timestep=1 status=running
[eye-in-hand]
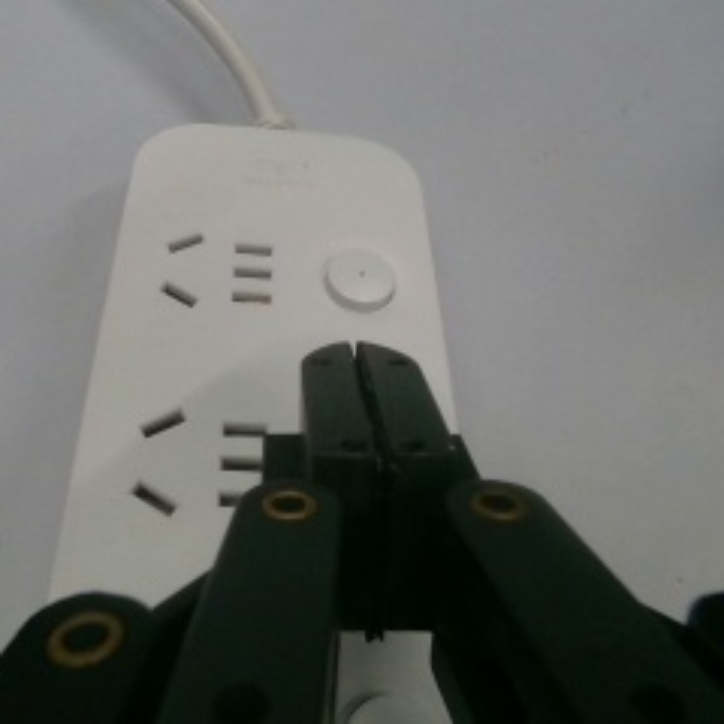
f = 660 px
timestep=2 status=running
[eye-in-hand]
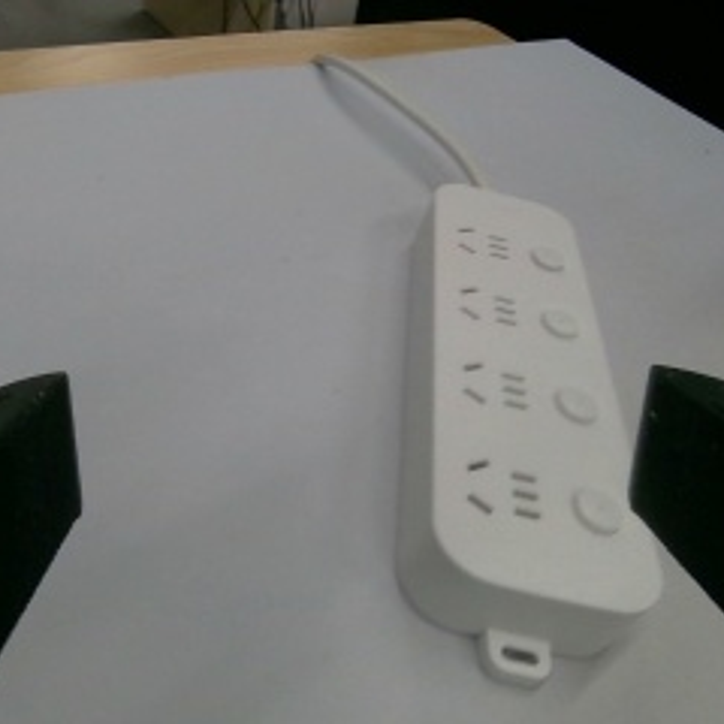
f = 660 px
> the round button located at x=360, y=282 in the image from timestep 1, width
1.4 centimetres.
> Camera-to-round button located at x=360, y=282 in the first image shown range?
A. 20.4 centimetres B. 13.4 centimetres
B.
